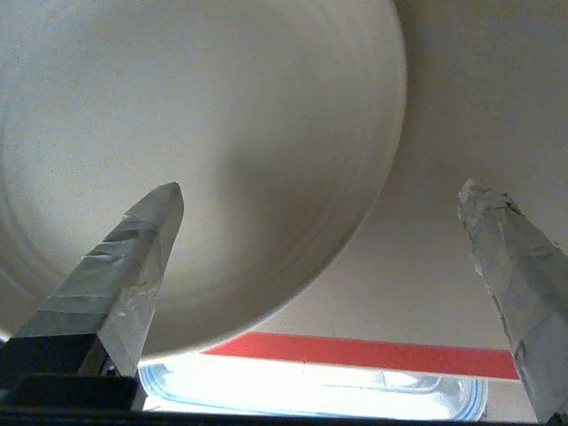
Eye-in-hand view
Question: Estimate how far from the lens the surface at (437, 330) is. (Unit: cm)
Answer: Somewhere near 13.7cm.

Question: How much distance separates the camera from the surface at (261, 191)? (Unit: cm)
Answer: It's roughly 15.9cm from the lens.

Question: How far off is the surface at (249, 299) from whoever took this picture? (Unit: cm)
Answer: About 14.2cm from the camera.

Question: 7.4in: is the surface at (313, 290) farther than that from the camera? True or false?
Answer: false

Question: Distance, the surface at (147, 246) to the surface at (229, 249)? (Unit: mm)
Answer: Around 60mm.

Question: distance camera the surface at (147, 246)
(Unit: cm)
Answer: It's 9.8cm away.

